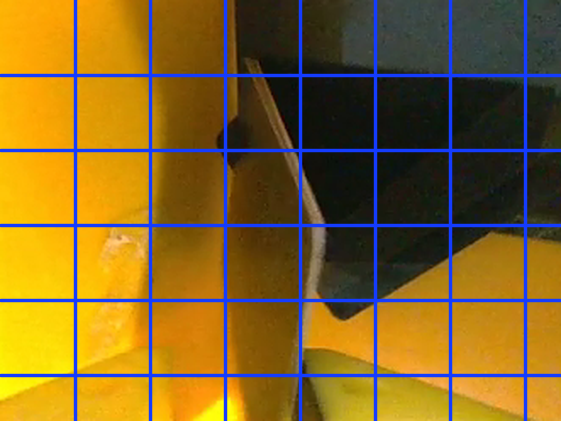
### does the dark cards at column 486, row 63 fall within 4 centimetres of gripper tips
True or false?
False.

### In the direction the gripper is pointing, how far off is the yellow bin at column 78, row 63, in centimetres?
5.2 centimetres along the approach axis.

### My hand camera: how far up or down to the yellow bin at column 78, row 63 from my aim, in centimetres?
You need 2.8 centimetres up.

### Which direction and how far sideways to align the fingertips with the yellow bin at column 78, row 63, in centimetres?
2.9 centimetres left, roughly.

